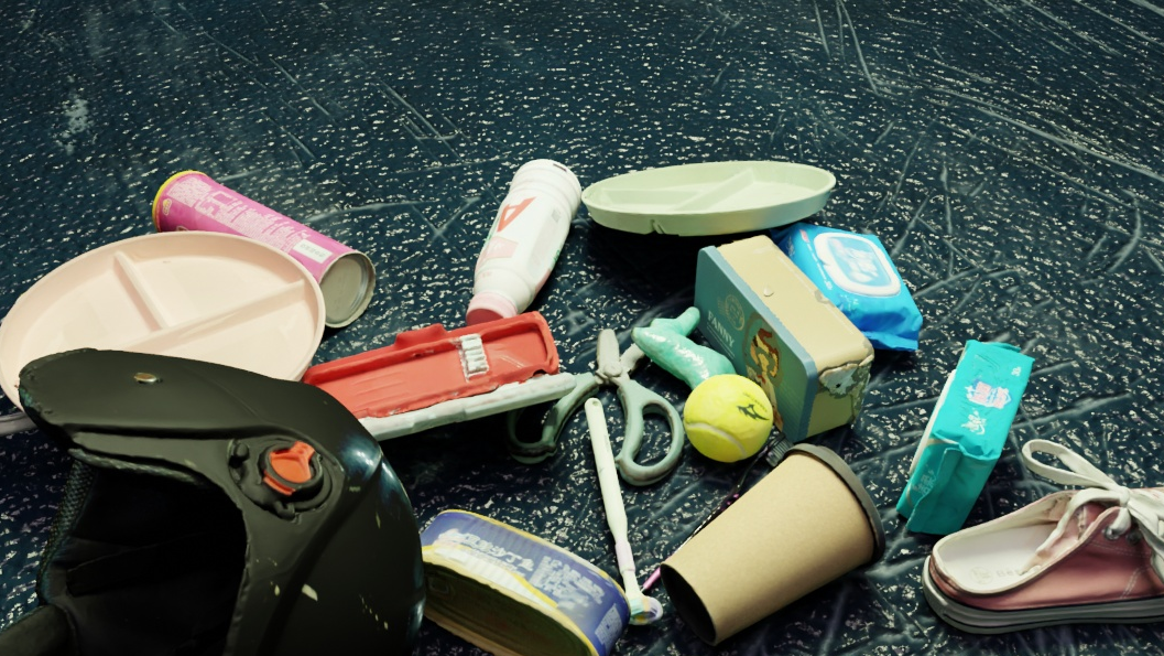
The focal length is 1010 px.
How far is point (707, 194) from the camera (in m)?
0.91
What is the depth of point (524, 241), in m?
0.86
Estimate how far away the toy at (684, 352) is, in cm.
81.6
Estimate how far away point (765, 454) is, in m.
0.71
